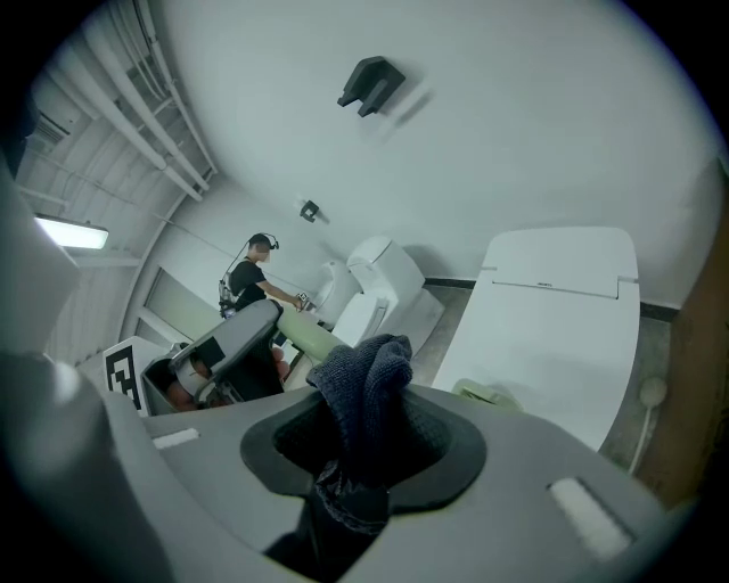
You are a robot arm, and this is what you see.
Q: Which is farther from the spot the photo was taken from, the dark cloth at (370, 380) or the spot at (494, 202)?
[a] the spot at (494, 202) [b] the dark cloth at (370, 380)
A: a
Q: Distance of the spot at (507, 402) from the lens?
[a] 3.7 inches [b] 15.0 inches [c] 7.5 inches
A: c
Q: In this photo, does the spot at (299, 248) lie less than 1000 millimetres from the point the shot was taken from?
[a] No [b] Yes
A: a
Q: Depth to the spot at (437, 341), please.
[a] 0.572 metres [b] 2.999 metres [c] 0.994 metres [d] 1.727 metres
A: c
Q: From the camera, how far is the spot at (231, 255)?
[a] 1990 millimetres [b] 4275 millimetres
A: a
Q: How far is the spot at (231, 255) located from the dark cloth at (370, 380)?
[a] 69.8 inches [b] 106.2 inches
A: b
